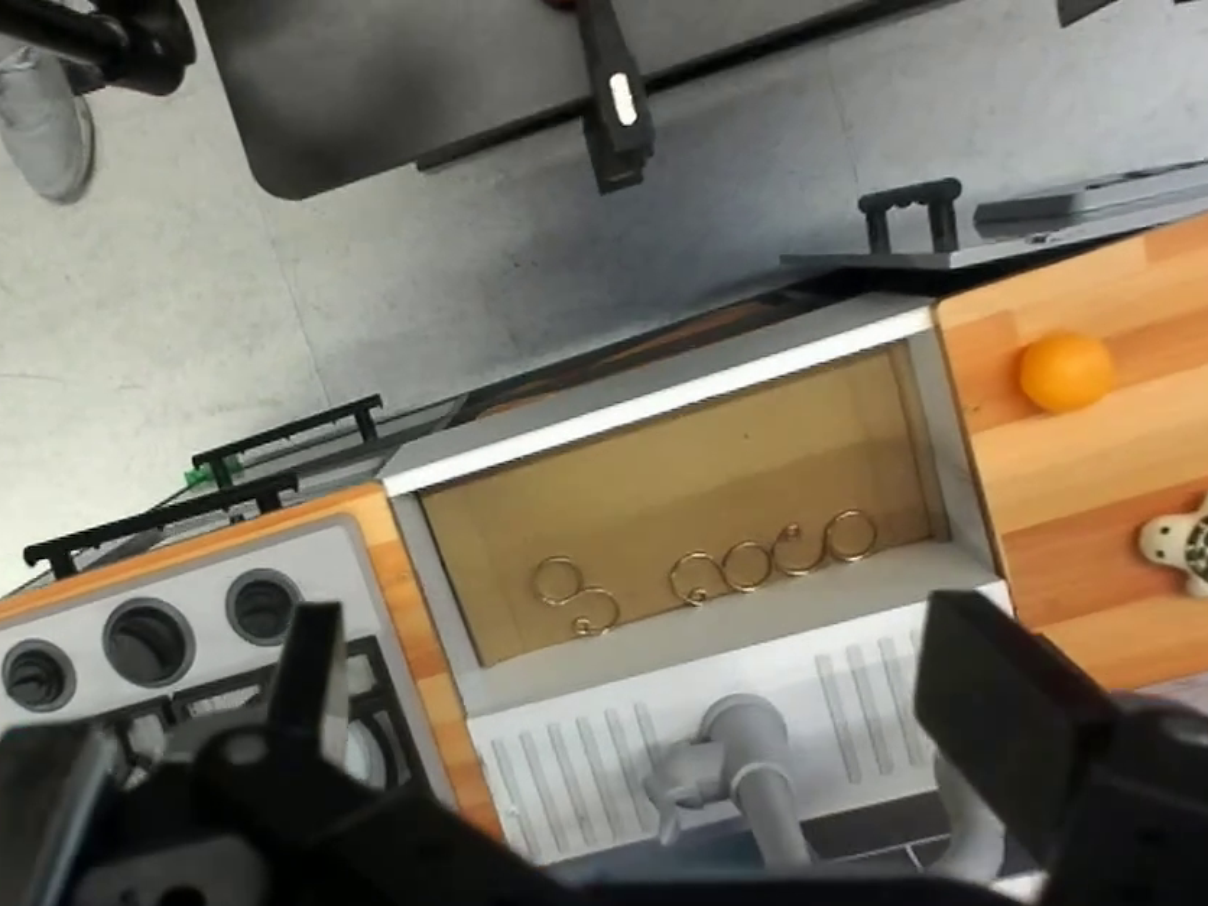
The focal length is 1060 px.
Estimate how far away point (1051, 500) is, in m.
0.639
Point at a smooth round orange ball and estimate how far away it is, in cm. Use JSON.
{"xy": [1064, 373], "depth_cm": 59.9}
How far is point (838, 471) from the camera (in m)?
0.700
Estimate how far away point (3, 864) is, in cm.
9.5
